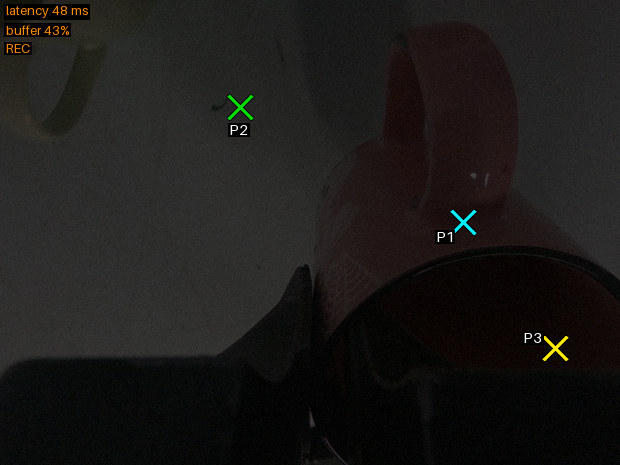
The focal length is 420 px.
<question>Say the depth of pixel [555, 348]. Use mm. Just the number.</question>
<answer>125</answer>
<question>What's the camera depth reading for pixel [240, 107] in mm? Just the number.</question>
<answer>245</answer>
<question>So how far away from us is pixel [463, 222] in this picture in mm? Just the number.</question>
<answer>91</answer>
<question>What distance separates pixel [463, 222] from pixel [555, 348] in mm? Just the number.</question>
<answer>67</answer>
